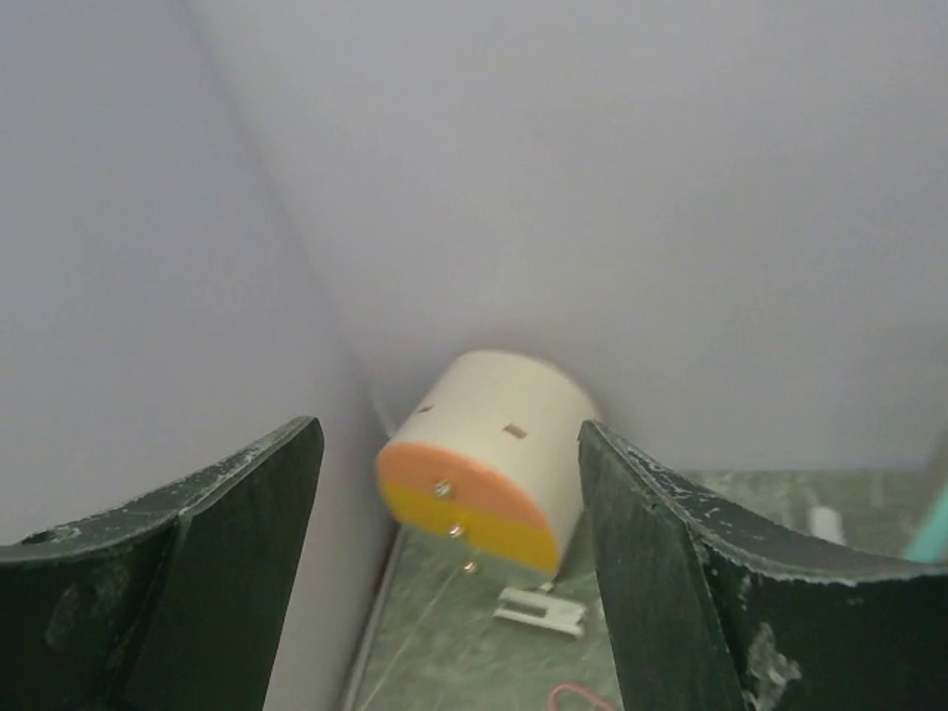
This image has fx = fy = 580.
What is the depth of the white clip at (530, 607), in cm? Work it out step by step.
Actual size ≈ 10.1 cm
Edge pixels: (500, 600), (583, 621)
Size in the image = √((583 − 500)² + (621 − 600)²) = 86 px
Distance from the camera = focal length × actual size ÷ size in the image = 580 × 10.1 ÷ 86 = 68.1 cm
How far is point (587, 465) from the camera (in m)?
0.139
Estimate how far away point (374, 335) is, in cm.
76.2
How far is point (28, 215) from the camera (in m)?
0.368
